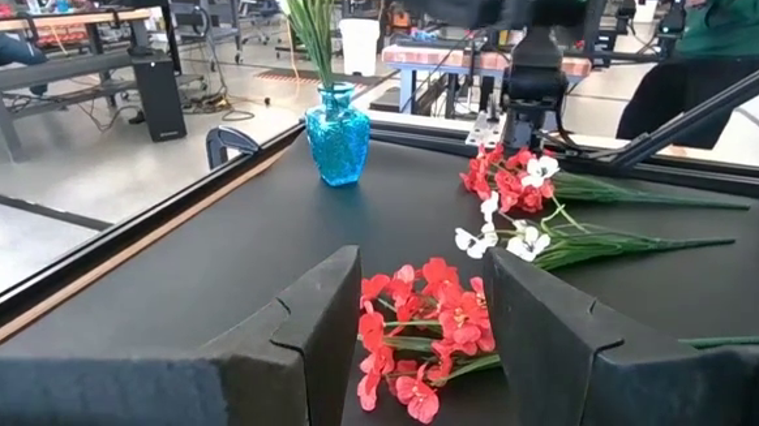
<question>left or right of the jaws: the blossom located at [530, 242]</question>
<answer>Right</answer>
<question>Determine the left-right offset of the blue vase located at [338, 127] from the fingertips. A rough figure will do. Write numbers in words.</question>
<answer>Seven centimetres to the left</answer>
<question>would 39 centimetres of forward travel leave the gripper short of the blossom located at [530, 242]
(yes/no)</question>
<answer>No</answer>
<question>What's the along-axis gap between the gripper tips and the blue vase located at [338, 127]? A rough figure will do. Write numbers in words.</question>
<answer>Forty-two centimetres</answer>
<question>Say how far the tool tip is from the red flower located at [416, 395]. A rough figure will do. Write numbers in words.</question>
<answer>Eighteen centimetres</answer>
